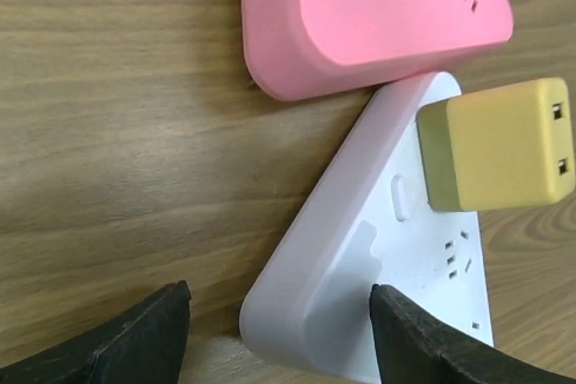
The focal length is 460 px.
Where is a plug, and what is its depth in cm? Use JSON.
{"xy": [497, 146], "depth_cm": 15.2}
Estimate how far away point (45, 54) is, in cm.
13.8
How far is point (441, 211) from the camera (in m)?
0.176
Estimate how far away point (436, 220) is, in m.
0.181
